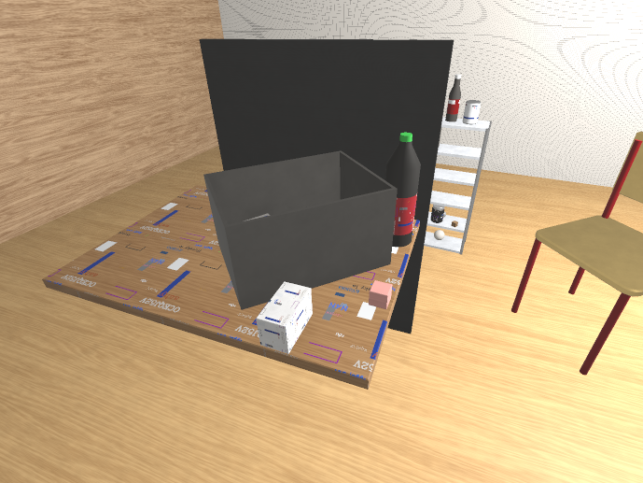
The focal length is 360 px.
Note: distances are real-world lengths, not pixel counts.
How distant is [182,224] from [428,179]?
851 mm

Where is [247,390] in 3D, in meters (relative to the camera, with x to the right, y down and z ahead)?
(-0.296, 0.601, 1.461)

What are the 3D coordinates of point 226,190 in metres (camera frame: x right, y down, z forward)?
(-0.258, -0.140, 0.973)

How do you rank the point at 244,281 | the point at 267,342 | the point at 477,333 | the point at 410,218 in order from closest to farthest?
the point at 267,342, the point at 244,281, the point at 410,218, the point at 477,333

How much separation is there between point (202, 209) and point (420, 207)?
78.8 cm

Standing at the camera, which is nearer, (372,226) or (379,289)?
(379,289)

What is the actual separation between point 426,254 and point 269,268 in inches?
63.00

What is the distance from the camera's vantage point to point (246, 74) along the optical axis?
4.283 ft

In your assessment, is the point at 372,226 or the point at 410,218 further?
the point at 410,218

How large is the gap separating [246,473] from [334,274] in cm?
80.7

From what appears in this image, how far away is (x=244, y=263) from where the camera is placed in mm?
764

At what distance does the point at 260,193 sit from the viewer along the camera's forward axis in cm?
102.0

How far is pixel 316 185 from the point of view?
107.9 cm

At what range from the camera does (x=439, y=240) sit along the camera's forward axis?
2302 millimetres

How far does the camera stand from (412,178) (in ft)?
2.97

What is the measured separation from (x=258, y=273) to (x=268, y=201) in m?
0.31

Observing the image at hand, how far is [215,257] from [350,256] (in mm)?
388

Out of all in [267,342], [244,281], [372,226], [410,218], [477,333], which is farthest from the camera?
[477,333]

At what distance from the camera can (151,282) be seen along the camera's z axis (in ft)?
3.01

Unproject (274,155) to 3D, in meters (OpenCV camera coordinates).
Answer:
(-0.188, -0.348, 1.444)

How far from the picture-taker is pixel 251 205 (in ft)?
3.37

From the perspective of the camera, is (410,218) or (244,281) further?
(410,218)

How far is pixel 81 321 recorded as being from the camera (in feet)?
5.97
